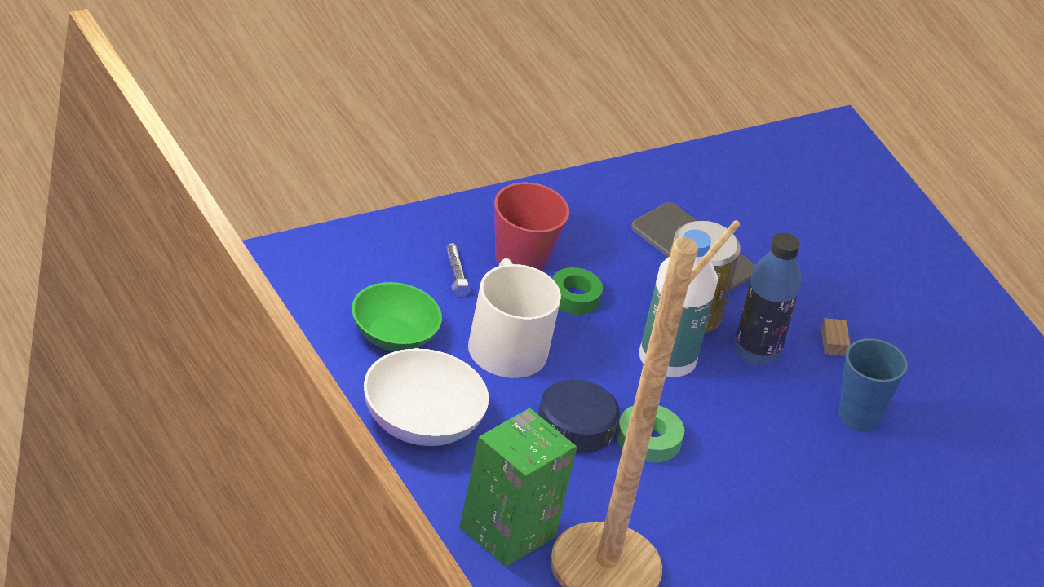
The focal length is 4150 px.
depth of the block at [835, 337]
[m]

4.6

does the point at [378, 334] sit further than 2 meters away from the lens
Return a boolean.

true

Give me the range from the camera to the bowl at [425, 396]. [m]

4.4

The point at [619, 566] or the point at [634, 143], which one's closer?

point at [619, 566]

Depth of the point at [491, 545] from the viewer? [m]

4.3

